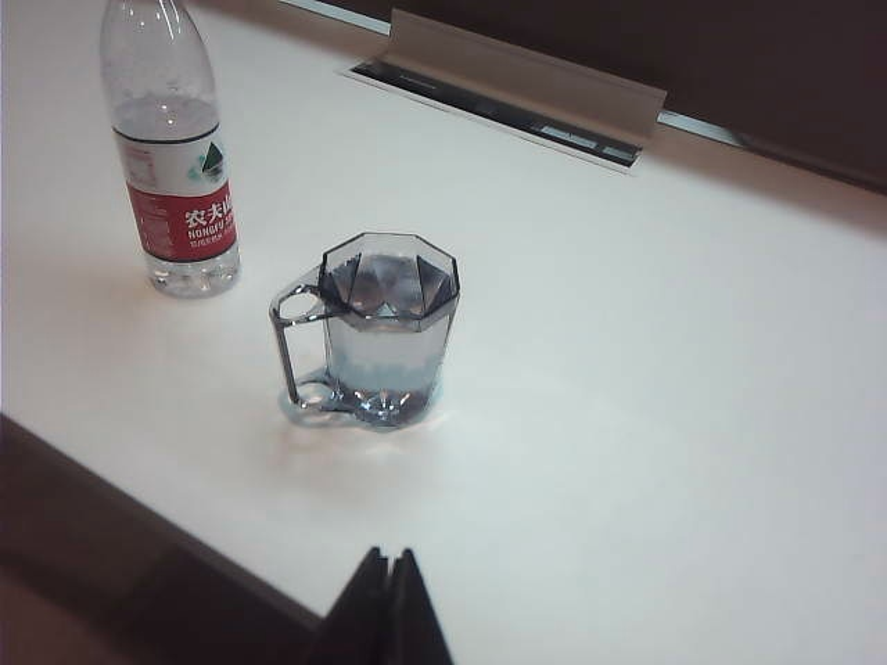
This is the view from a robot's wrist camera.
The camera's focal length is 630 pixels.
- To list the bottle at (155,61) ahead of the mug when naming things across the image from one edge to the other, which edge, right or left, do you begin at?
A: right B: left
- B: left
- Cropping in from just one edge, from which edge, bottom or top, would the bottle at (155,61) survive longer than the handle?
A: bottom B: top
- A: bottom
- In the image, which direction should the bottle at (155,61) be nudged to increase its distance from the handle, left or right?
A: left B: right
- A: left
